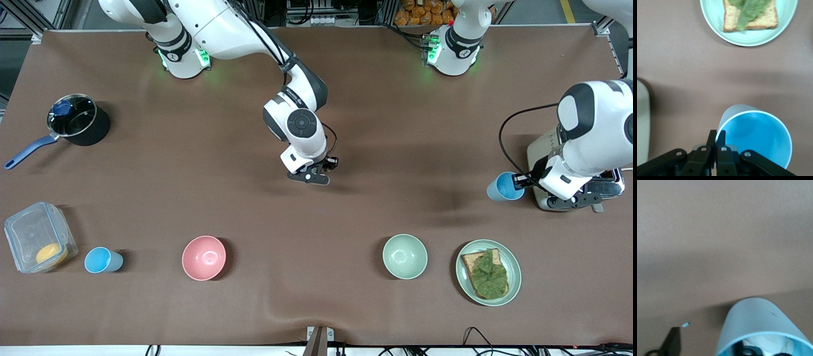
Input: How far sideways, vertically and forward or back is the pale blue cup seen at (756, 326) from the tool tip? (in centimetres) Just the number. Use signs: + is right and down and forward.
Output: 3.6, -2.4, -3.6
